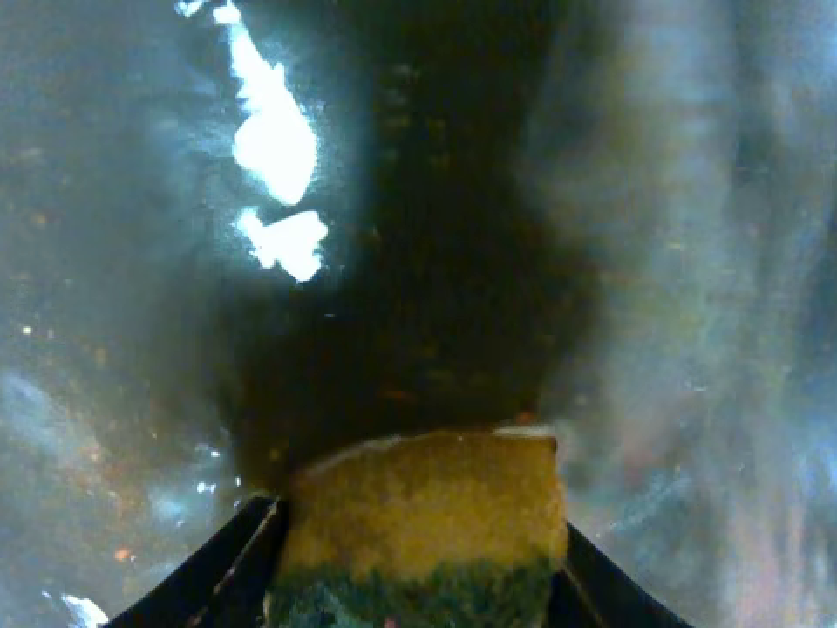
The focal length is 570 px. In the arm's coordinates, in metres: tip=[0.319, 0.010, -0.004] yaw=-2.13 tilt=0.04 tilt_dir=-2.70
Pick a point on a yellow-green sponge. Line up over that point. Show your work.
Yellow-green sponge: pixel (428, 515)
Where the gripper would land: (394, 519)
Error right in the picture ≈ 0.004 m
Error up in the picture ≈ 0.018 m
Picture right, in the arm's axes = (cos(yaw), sin(yaw)) = (cos(-2.13), sin(-2.13)) = (-0.531, -0.848)
Picture up, in the arm's axes = (-sin(yaw), cos(yaw)) = (0.848, -0.531)
Move = error right × picture right + error up × picture up = 0.004 × (-0.531, -0.848) + 0.018 × (0.848, -0.531) = (0.013, -0.013) m
Target = tip + move = (0.319, 0.010) + (0.013, -0.013) = (0.332, -0.003) m
Length of the move = √(0.013² + (-0.013)²) = 0.018 m
Lined up already (within 0.02 m)? 0.018 < 0.02, so yes
